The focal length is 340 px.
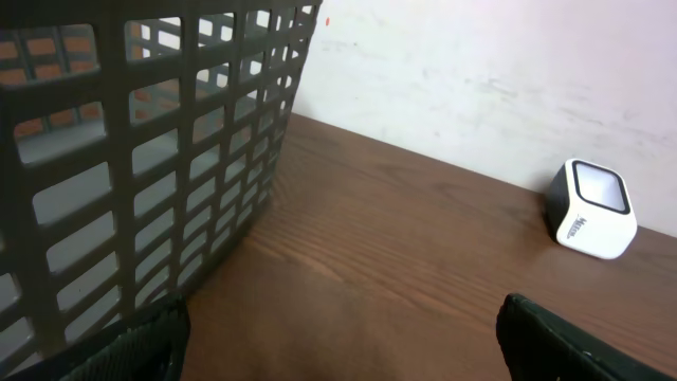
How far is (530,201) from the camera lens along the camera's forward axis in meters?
0.558

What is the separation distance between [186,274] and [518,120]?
525 mm

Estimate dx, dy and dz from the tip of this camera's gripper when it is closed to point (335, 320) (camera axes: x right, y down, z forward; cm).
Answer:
(-0.3, 7.6, 19.6)

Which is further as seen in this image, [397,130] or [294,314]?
[397,130]

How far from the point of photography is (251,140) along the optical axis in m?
0.245

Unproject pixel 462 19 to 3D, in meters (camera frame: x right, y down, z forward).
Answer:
(0.180, -0.253, 0.504)

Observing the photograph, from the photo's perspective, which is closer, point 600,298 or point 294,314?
point 294,314

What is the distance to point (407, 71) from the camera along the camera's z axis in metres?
0.558

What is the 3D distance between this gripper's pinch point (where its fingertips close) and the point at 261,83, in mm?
162

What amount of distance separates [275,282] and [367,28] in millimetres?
427

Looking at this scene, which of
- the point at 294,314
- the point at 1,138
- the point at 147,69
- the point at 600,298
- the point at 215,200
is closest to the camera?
the point at 1,138

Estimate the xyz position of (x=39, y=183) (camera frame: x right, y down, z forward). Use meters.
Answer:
(-0.088, -0.002, 0.099)

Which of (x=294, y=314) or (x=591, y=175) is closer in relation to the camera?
(x=294, y=314)

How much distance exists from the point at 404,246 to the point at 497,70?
325mm

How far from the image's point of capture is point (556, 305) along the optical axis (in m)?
0.368

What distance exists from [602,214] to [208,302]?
474 millimetres

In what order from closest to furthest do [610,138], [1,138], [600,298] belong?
[1,138]
[600,298]
[610,138]

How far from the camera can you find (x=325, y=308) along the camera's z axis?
0.980 ft

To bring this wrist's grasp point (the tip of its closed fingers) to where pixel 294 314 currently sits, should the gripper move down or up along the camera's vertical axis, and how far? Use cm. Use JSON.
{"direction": "down", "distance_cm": 7.0}

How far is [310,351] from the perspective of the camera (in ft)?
0.861

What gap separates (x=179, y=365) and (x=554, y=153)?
614mm

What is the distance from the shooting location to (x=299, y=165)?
0.487 metres

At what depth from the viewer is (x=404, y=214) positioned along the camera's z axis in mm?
444

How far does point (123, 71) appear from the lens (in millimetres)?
107

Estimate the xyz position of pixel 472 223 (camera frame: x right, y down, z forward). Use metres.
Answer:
(0.178, 0.044, 0.464)

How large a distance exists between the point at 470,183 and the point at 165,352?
21.32 inches

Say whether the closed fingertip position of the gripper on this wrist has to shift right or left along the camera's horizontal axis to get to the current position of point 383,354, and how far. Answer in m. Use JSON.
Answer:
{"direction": "right", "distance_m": 0.035}
